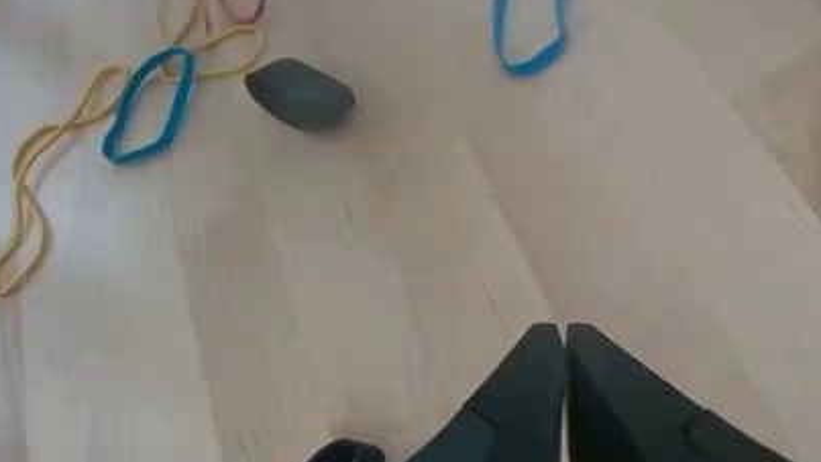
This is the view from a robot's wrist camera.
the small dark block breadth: 3 cm.
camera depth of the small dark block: 29 cm.
